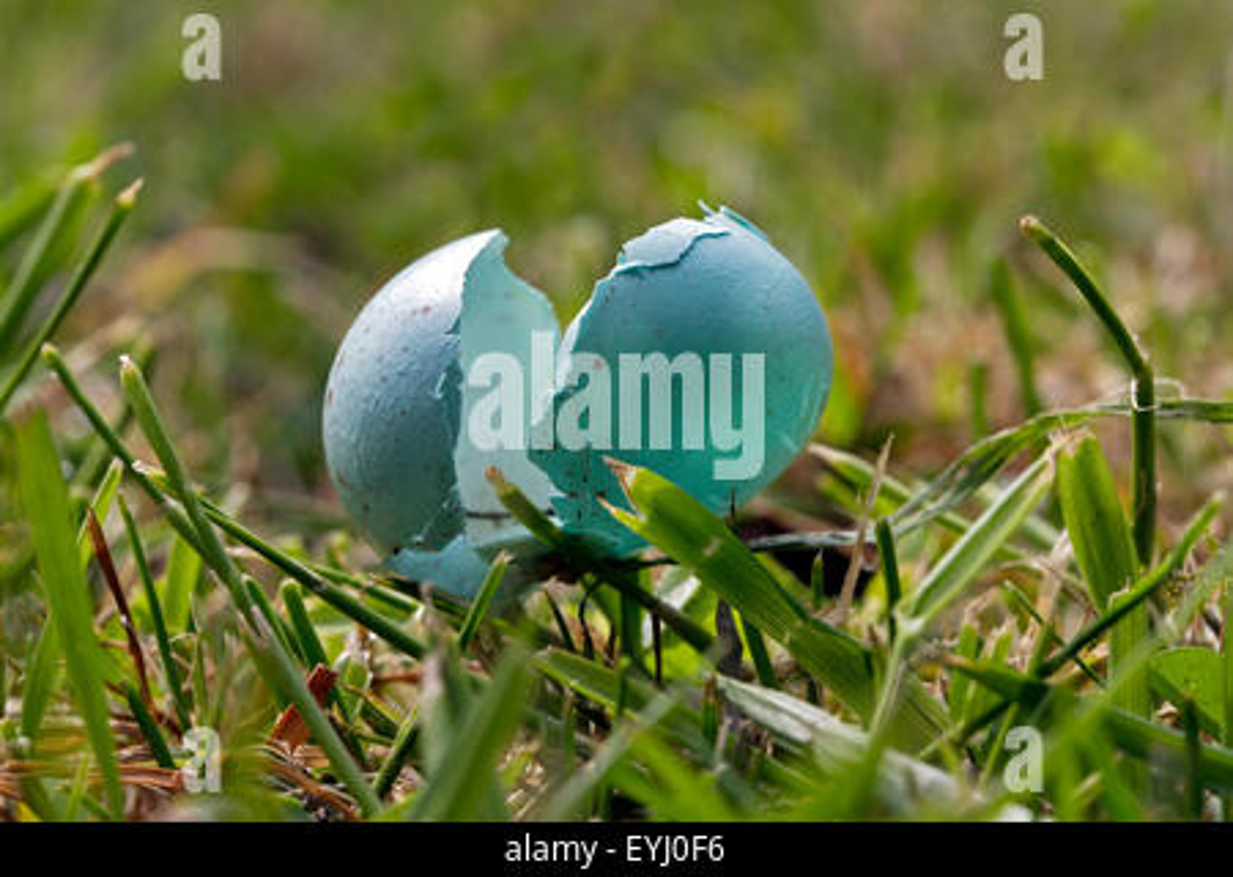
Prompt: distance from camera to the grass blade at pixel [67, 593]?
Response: 0.136 meters.

